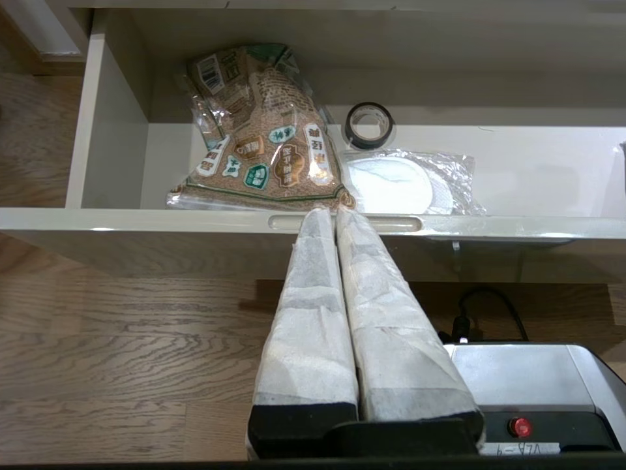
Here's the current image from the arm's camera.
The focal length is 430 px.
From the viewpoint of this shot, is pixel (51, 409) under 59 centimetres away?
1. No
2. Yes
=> 1
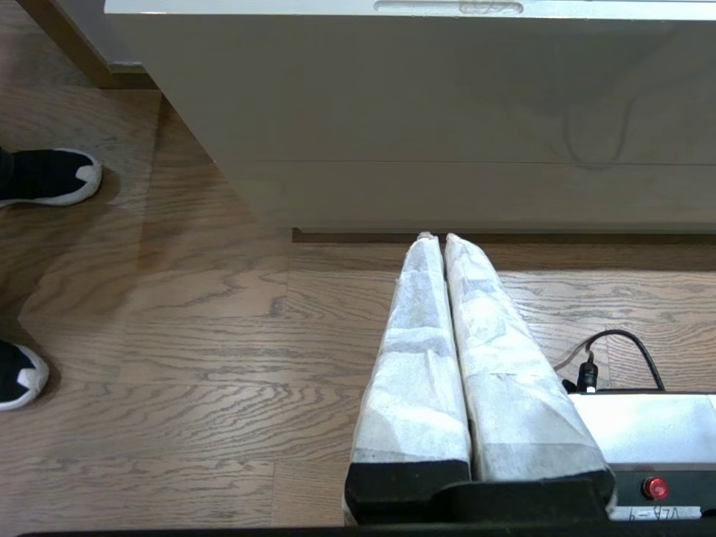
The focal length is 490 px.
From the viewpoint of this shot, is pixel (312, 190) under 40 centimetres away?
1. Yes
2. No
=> 2
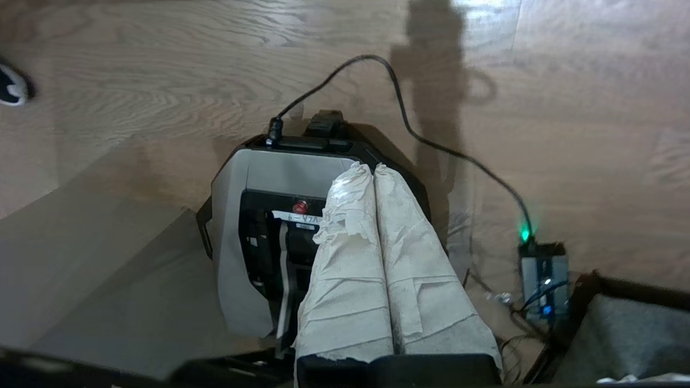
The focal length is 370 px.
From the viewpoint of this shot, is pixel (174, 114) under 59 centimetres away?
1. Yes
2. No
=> 2
